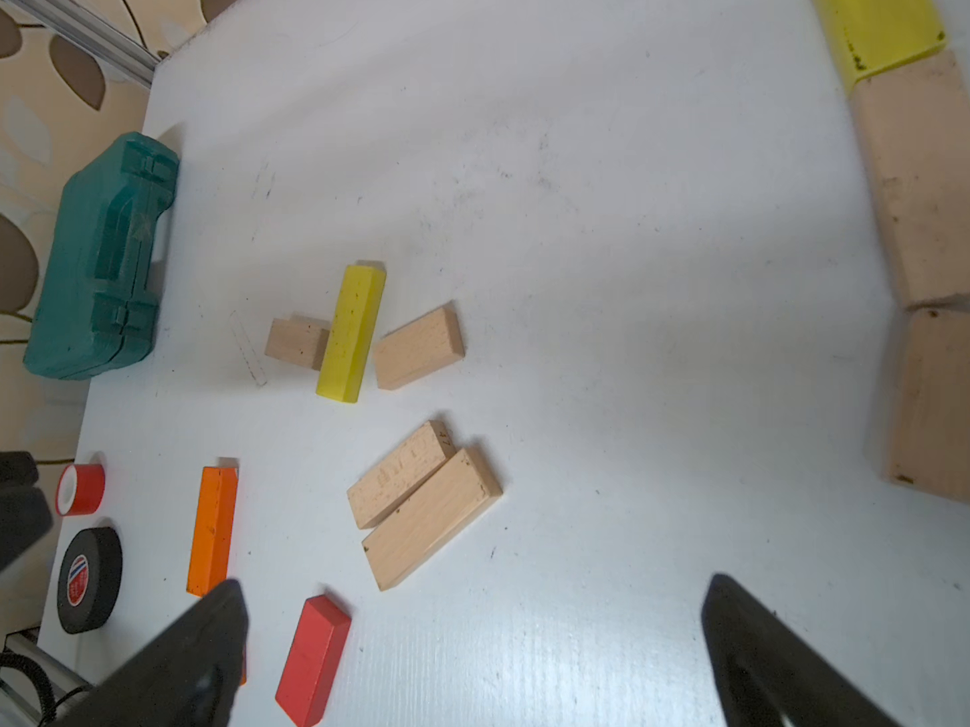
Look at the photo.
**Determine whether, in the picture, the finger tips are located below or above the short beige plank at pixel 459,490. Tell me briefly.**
In the picture, the finger tips are below the short beige plank at pixel 459,490.

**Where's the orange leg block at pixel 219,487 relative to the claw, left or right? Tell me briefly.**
Left for the orange leg block at pixel 219,487.

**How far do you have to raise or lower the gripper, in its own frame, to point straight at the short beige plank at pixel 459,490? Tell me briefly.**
Go 83 millimetres down.

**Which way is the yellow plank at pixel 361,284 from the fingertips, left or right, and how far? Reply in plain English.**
For the yellow plank at pixel 361,284: 72 millimetres to the left.

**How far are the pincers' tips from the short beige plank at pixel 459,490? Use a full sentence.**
The fingertips are 149 millimetres from the short beige plank at pixel 459,490.

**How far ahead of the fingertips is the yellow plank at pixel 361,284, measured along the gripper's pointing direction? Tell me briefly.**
About 241 millimetres.

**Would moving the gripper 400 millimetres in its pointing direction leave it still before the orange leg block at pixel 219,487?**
no

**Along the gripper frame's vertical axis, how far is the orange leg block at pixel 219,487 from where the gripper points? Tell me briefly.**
Move the gripper 162 millimetres down.

